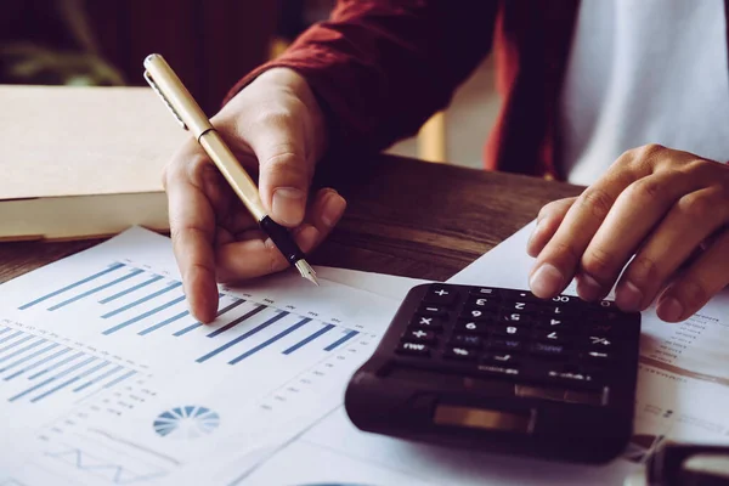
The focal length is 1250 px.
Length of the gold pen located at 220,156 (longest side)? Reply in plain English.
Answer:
My estimate is 142 mm.
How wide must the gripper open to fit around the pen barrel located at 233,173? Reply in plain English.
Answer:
Maybe 10 mm.
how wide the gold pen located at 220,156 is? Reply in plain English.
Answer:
Just about 10 mm.
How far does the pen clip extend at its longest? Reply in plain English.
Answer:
close to 37 mm
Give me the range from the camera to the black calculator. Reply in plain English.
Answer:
Maybe 481 mm.
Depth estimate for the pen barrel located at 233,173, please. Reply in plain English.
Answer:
The depth is 611 mm.
